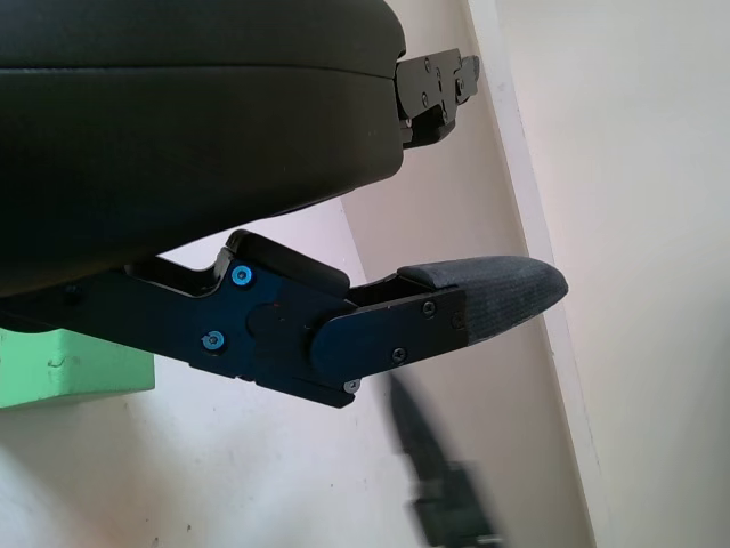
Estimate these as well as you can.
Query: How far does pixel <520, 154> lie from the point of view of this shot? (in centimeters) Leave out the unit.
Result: 63.7
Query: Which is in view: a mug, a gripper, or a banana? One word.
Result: Gripper
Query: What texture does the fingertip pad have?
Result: The dark fingertip pad has a fine, woven-looking texture.
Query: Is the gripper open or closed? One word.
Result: Open
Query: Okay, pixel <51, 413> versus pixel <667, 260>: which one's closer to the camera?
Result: pixel <51, 413>
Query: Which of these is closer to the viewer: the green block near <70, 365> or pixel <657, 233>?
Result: green block near <70, 365>
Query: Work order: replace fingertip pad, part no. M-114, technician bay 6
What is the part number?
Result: M-114
